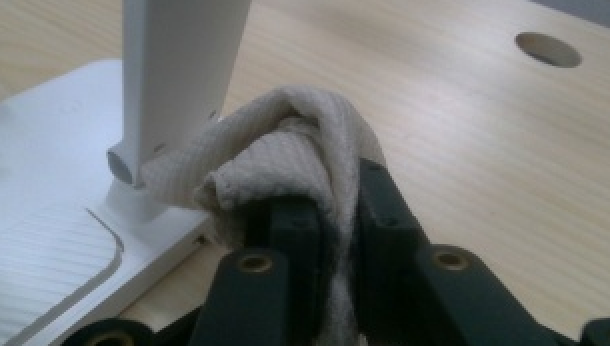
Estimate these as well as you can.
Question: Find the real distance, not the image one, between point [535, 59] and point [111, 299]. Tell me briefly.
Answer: The distance from point [535, 59] to point [111, 299] is 32.9 centimetres.

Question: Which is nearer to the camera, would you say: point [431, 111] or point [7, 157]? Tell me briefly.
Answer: Depth-wise, of point [431, 111] and point [7, 157], the nearer is point [7, 157].

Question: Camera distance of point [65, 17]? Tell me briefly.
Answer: Judging by eye, point [65, 17] is 27.8 centimetres from the camera.

